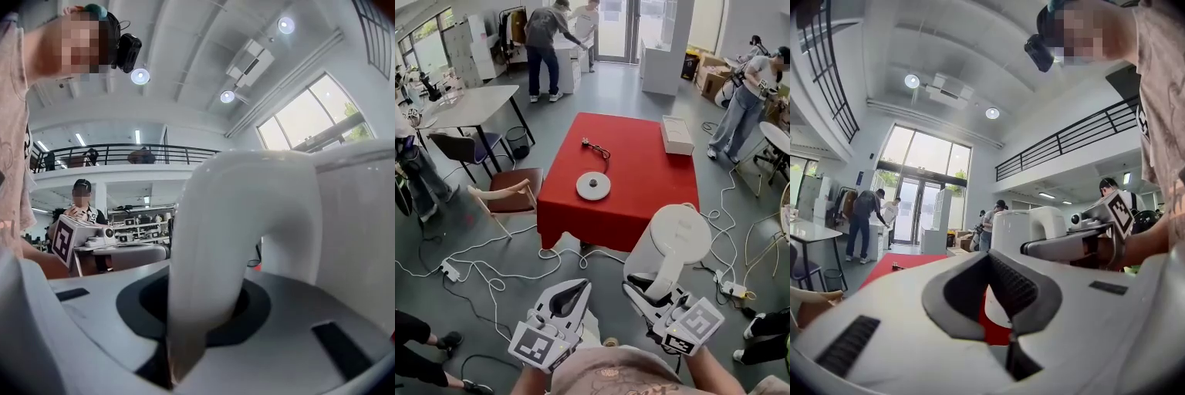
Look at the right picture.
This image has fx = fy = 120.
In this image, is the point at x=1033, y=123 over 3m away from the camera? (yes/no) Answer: yes
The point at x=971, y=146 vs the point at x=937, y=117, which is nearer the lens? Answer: point at x=937, y=117
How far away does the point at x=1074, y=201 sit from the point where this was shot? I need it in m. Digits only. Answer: 5.10
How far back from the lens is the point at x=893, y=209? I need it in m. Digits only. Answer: 2.78
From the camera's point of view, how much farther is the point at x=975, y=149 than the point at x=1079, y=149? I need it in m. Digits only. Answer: 2.29
